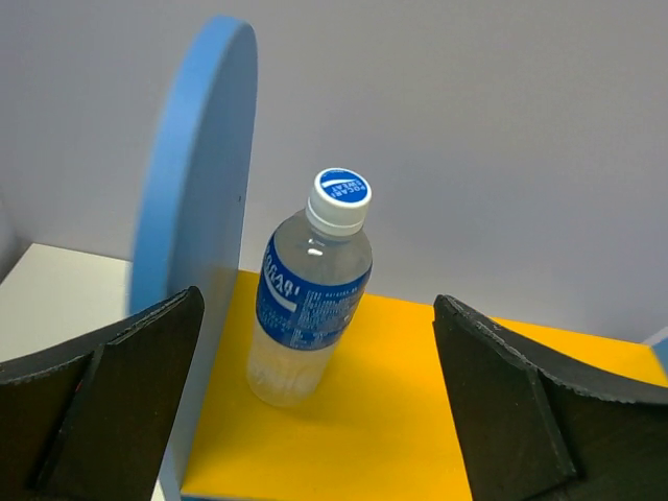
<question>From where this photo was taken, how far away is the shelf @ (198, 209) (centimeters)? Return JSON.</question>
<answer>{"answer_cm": 15.9}</answer>
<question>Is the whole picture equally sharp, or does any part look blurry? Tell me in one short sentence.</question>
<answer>The near edge of the blue panel on the left looks blurry, while the middle of the picture is fairly sharp.</answer>
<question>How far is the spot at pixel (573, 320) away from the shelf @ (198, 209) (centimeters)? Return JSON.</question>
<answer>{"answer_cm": 80.6}</answer>
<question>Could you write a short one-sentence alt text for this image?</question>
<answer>A Pocari Sweat bottle stands on a yellow-orange surface beside a blue panel, with dark gripper fingers in the foreground.</answer>
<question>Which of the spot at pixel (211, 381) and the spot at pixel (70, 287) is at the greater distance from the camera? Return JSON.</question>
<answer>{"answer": "spot at pixel (70, 287)"}</answer>
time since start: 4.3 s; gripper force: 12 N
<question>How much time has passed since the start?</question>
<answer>4.3 s</answer>
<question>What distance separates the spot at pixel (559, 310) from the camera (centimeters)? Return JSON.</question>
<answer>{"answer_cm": 74.4}</answer>
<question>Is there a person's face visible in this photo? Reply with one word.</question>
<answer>No</answer>
